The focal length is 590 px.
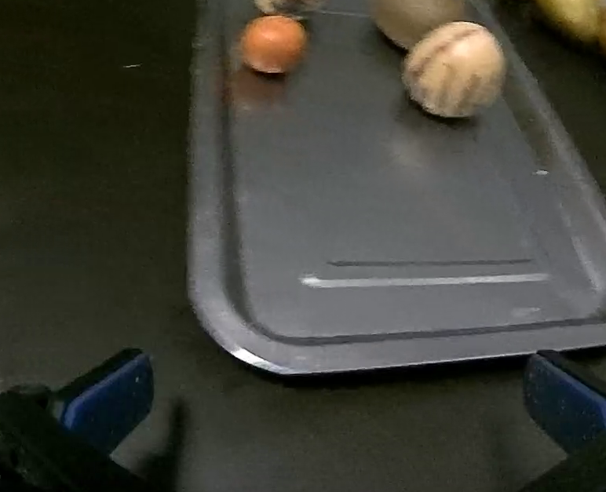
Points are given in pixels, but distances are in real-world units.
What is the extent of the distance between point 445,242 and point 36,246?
0.177 meters

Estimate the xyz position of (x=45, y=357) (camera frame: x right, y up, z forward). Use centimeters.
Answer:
(-9.3, -4.1, 19.2)

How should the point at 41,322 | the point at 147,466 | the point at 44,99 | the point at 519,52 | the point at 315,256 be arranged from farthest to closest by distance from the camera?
the point at 519,52 → the point at 44,99 → the point at 315,256 → the point at 41,322 → the point at 147,466

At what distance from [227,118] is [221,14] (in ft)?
0.305

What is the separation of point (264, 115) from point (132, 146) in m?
0.069

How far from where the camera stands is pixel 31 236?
22.0cm

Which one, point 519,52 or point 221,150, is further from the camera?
point 519,52

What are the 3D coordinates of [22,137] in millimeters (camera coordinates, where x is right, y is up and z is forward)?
(-134, 50, 251)

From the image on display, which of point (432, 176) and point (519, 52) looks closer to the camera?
point (432, 176)

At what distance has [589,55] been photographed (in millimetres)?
405

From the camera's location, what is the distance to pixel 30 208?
22.9 centimetres

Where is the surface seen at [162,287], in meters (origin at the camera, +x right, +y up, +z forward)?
(-0.054, -0.016, 0.220)

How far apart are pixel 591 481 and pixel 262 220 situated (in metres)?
0.190

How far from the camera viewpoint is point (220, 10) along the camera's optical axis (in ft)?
1.067

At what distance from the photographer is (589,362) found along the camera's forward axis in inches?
9.13

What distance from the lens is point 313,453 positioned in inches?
7.51

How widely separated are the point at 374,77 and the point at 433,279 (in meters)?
0.139

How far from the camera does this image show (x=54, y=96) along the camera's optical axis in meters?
0.272

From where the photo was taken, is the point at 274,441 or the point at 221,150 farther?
the point at 221,150

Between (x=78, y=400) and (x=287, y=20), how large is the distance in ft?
0.779

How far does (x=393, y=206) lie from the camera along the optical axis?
264 millimetres

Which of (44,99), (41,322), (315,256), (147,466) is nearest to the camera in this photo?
(147,466)

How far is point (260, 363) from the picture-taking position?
190 mm
